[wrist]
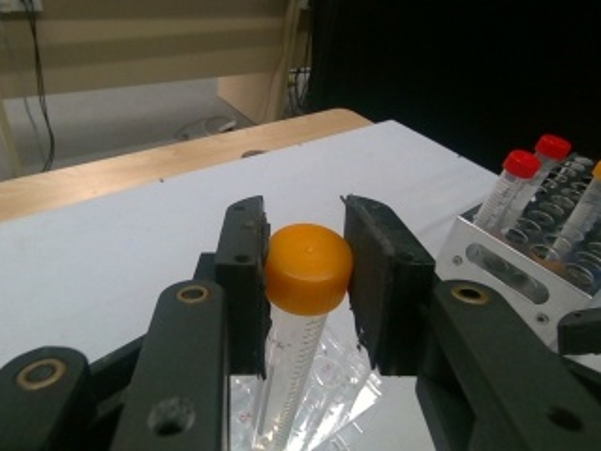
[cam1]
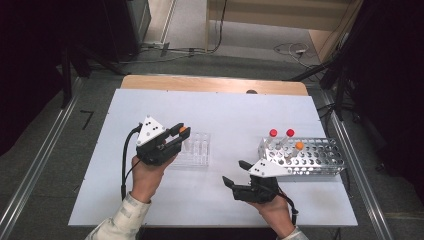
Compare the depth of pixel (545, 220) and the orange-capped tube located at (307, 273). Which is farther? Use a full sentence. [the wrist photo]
Comparing the orange-capped tube located at (307, 273) and pixel (545, 220), the more distant object is pixel (545, 220).
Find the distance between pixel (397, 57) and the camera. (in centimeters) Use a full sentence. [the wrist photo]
From where the picture was taken, pixel (397, 57) is about 124.9 cm away.
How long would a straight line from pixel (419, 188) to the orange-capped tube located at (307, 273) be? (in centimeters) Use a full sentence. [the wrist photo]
The actual distance between pixel (419, 188) and the orange-capped tube located at (307, 273) is close to 44.6 cm.
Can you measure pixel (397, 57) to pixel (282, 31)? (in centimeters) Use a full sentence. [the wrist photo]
Pixel (397, 57) and pixel (282, 31) are 71.0 cm apart.
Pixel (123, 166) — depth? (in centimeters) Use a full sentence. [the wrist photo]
The distance between the lens and pixel (123, 166) is 47.9 cm.
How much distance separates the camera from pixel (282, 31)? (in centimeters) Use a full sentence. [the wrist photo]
From the look of it, pixel (282, 31) is 175.6 cm from the camera.
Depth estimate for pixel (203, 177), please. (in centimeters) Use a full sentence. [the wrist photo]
The distance from the camera to pixel (203, 177) is 45.2 cm.
